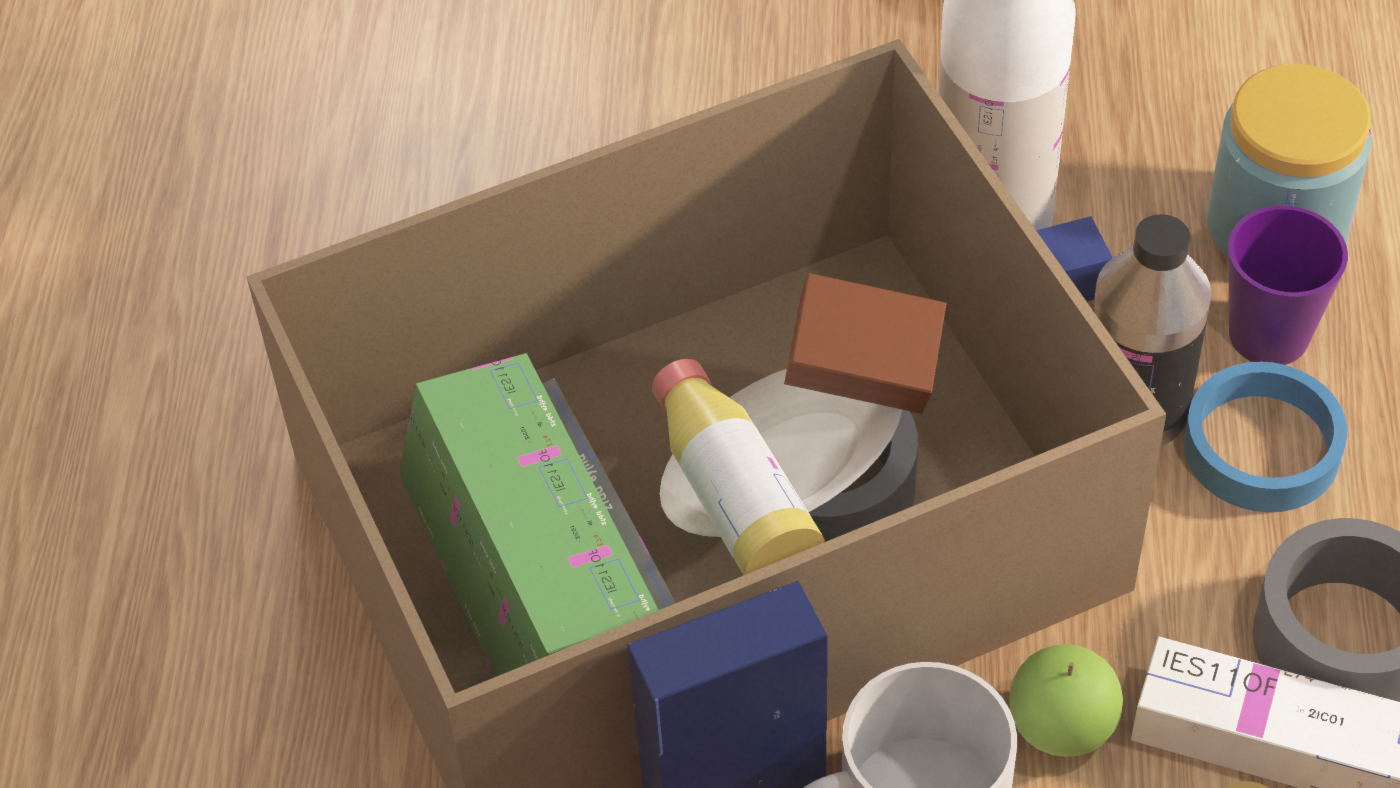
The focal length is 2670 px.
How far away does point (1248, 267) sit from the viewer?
5.259 feet

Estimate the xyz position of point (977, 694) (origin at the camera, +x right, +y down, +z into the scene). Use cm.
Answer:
(14.6, 15.8, 140.1)

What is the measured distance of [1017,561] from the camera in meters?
1.429

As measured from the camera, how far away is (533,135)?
1739mm

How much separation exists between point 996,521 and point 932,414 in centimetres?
21.2

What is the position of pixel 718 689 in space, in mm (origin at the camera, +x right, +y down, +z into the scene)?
(9, 144, 1304)

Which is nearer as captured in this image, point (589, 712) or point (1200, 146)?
point (589, 712)

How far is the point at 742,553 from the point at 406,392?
0.985ft

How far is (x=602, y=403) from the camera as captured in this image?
1.604 meters

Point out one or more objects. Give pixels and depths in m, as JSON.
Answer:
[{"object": "cup", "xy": [1284, 265], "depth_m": 1.606}]

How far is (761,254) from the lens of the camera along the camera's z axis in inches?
64.25

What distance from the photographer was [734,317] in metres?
1.639

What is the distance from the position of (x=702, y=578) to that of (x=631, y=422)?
0.391 feet

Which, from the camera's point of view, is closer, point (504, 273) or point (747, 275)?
point (504, 273)

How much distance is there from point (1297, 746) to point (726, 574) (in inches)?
13.13

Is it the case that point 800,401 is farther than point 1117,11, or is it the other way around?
point 1117,11

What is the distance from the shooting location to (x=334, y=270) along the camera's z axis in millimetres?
1473

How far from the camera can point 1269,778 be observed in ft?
4.724
